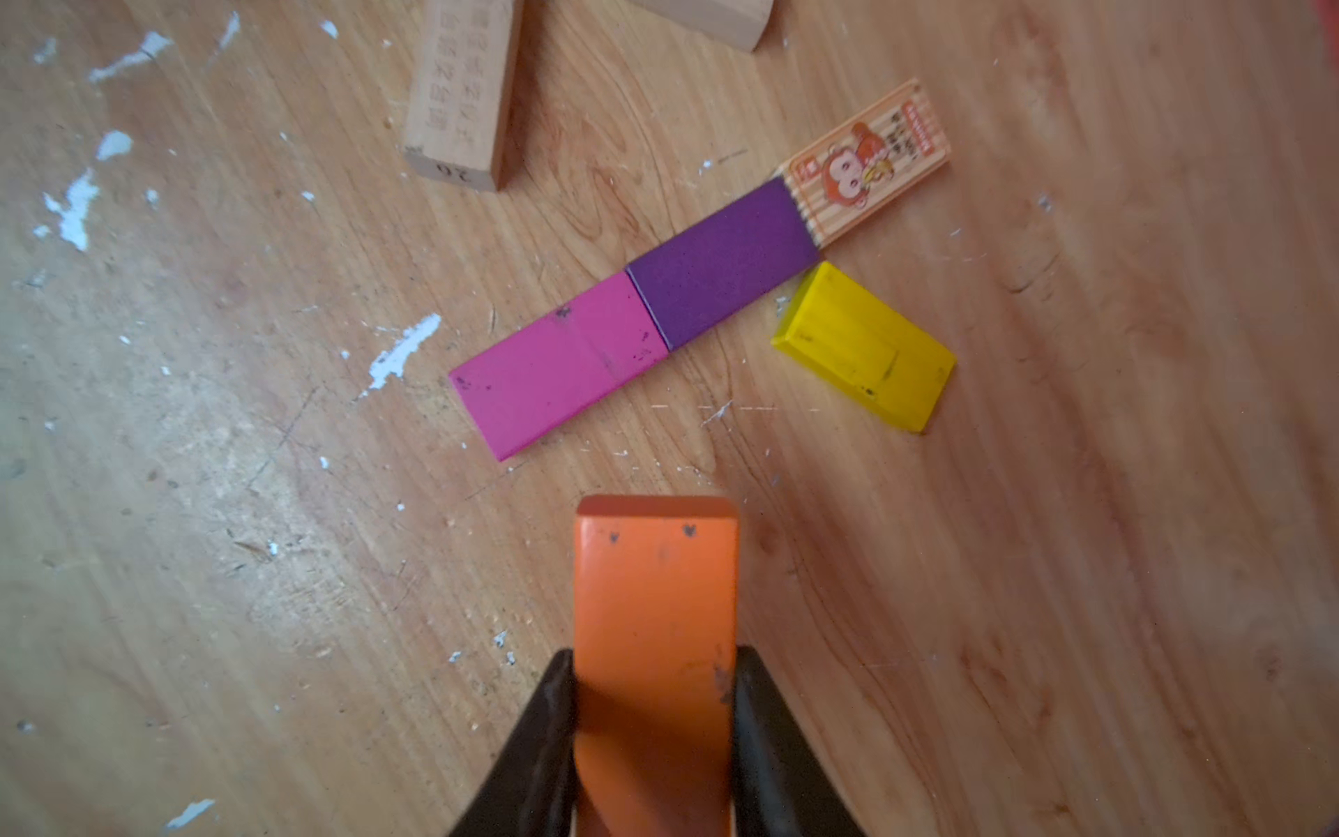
**Question:** From the camera's view, to catch the orange block at x=655, y=579 before it topples sideways into the yellow block at x=867, y=348, put the support on its right or left side?
A: left
B: right
**Answer:** B: right

**Question:** If the image were rotated 180 degrees in its own plane, which side of the yellow block at x=867, y=348 would the magenta block at x=558, y=367 be on, left or right?
A: right
B: left
**Answer:** A: right

**Question:** For a time-of-flight sensor at the lens, would the orange block at x=655, y=579 or the yellow block at x=867, y=348 return its echo earlier? Select the orange block at x=655, y=579 or the yellow block at x=867, y=348.
A: the orange block
B: the yellow block
**Answer:** A: the orange block

